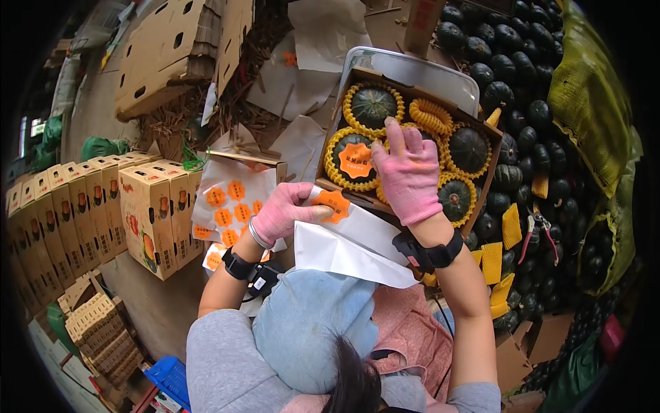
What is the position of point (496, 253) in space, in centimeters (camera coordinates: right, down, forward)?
(46.2, 11.9, 42.1)

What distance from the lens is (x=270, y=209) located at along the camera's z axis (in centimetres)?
29.5

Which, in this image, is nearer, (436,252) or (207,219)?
(436,252)

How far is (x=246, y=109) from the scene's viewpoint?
0.484 meters

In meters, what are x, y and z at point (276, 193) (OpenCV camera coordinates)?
(-0.071, -0.023, 0.300)

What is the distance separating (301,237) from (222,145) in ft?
1.371

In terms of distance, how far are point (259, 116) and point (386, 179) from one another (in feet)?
1.307

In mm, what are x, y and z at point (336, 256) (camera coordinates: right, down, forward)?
(14, 60, 264)

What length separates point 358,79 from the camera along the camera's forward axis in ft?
1.029

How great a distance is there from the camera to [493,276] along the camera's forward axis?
42.2 centimetres

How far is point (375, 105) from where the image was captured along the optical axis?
1.029ft

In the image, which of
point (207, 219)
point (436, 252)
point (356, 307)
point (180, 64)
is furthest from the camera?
point (207, 219)

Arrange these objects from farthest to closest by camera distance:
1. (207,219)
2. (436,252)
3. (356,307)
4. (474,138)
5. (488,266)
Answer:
(207,219) → (488,266) → (474,138) → (436,252) → (356,307)

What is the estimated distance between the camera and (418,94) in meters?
0.294

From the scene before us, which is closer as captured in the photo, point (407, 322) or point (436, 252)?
point (436, 252)

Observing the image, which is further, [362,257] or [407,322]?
[407,322]

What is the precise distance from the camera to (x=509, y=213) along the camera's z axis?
1.230 ft

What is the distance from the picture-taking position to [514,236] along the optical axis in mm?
391

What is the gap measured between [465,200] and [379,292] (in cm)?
25.0

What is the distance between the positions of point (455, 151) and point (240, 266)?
1.324ft

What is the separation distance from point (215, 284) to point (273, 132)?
15.61 inches

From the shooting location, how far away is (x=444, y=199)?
32.8cm

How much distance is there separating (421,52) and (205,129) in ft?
1.951
